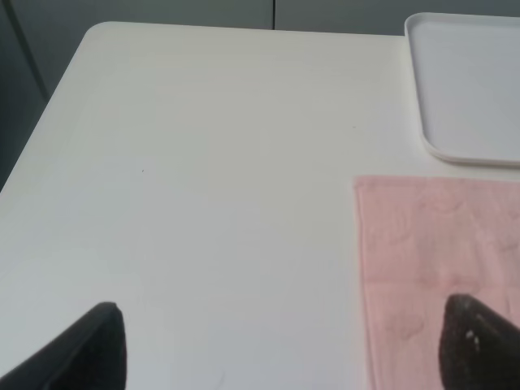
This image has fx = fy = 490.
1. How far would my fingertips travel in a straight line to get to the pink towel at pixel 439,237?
About 30.3 centimetres straight-line.
